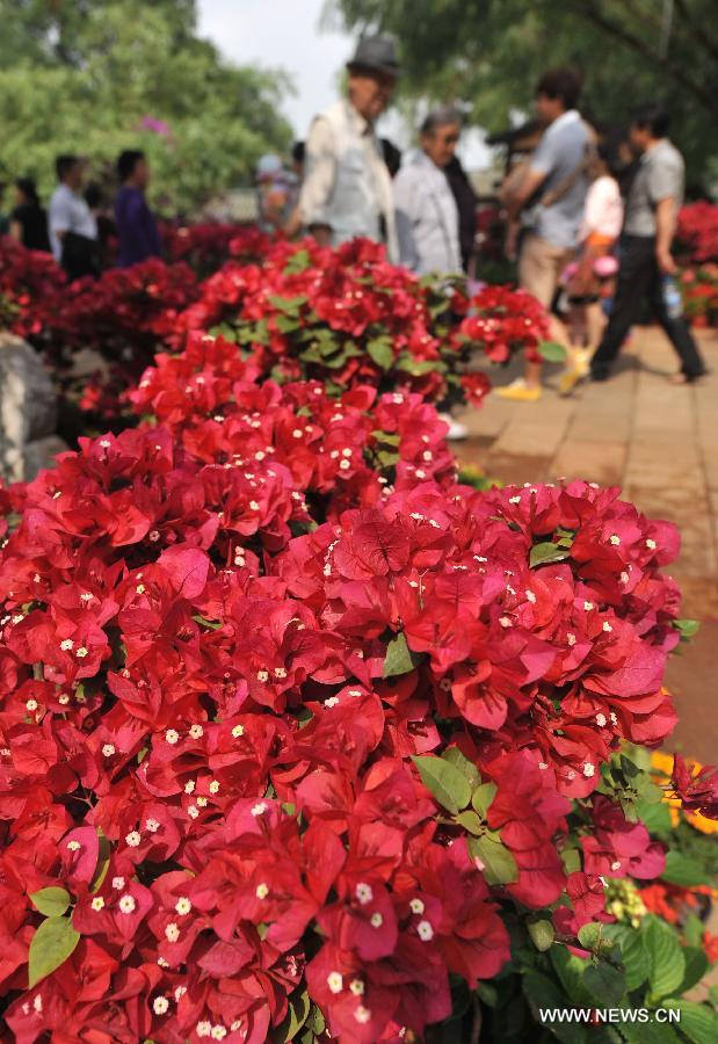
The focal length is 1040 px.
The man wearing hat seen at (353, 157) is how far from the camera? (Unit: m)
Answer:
Around 4.203 meters.
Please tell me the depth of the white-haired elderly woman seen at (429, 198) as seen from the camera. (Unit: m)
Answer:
Approximately 4.801 meters.
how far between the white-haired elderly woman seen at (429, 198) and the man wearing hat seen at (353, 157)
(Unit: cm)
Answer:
Estimated: 69.3 centimeters.
